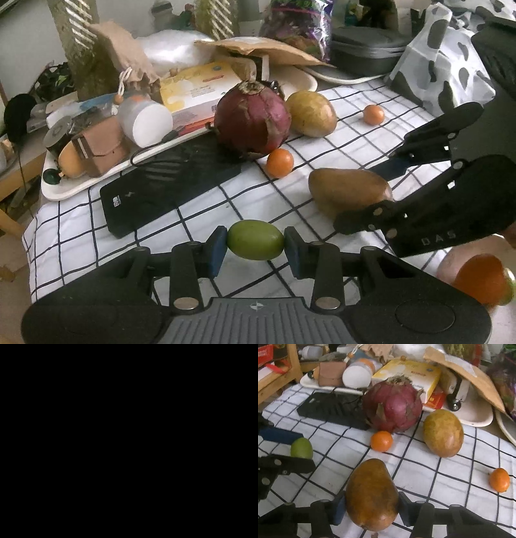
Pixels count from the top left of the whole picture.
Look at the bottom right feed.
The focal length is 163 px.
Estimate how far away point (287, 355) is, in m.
0.588
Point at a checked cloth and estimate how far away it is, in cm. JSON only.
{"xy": [450, 478], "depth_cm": 18.1}
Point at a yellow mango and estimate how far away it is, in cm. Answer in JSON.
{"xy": [442, 432], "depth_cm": 17.4}
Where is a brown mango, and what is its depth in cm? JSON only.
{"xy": [372, 495], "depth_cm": 12.0}
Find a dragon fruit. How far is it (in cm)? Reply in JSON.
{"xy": [392, 406], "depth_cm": 18.0}
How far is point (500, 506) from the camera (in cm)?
14.8
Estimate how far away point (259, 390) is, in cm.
51.5
